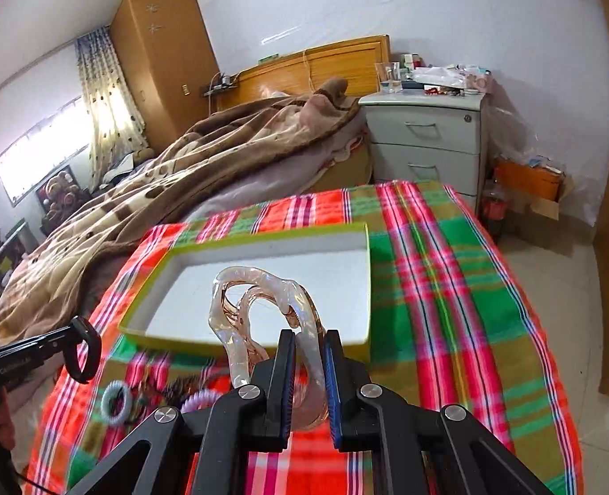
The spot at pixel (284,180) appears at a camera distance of 28.1 in.
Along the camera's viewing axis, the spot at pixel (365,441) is 2.2 in out.
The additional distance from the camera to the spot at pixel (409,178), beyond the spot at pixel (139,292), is 22.5 in.
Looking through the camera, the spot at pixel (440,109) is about 26.0 in away.
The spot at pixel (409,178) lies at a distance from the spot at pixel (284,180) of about 17.6 in.
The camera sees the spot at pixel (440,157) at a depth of 29.7 in.
